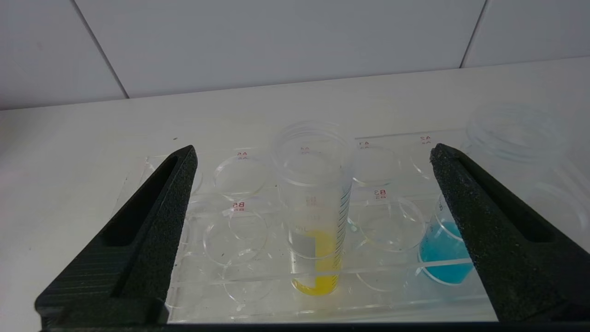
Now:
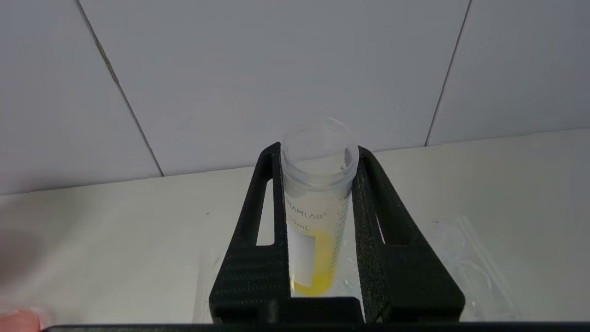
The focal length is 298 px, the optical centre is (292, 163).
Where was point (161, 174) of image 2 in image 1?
[125, 96]
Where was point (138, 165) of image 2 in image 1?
[98, 82]
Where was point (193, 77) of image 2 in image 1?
out of view
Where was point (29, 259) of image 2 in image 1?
out of view
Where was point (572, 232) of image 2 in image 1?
out of view
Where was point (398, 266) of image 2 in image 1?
on the gripper
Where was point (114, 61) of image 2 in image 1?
out of view
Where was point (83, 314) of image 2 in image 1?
[1, 253]
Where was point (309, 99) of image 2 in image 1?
out of view
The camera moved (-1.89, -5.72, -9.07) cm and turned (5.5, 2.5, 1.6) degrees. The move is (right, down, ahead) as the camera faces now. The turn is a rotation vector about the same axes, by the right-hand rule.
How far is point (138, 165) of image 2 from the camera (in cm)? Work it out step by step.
Same point in image 1: (98, 82)
Lens distortion: small
Corrected for the turn = (98, 82) rotated by (-5.5, -2.5, -1.6) degrees = (81, 116)
Shift in x = 81 − 138 = -57 px
Pixels from centre = 81 − 292 = -211 px
Depth = (focal length × move right − pixels from centre × move ahead) / shift = (298 × (-1.89) − (-211) × (-9.07)) / (-57) = (-563.22 − 1913.77) / (-57) = -2476.99 / (-57) = 43.5 cm
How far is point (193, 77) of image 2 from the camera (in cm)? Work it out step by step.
Same point in image 1: out of view, so can't triangulate
Depth ≈ 34.8 cm
